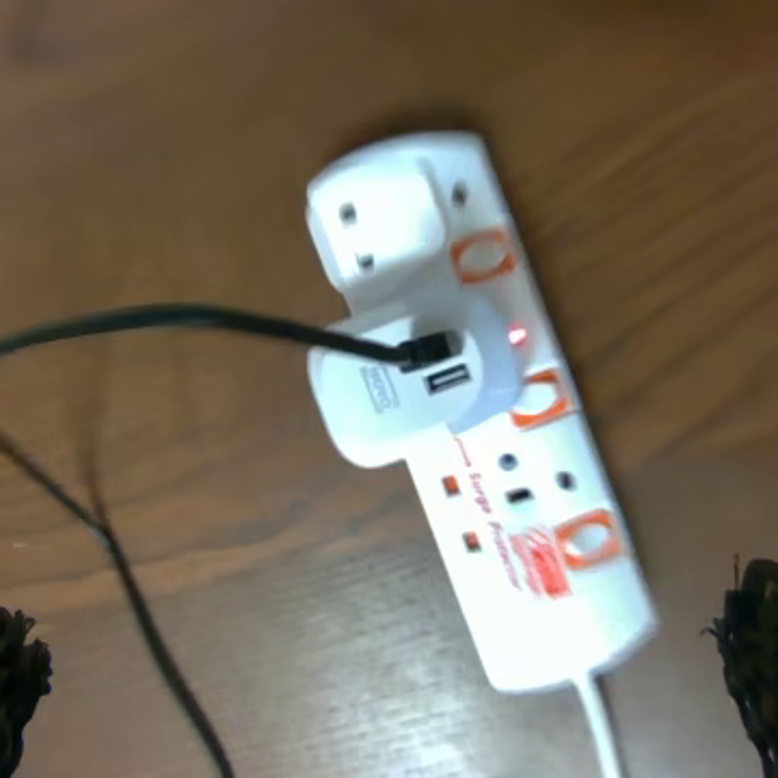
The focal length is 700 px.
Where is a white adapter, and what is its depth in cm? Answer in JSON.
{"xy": [476, 418], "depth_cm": 22.6}
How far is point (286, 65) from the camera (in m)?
0.287
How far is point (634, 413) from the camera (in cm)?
26.8
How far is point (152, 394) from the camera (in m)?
0.316
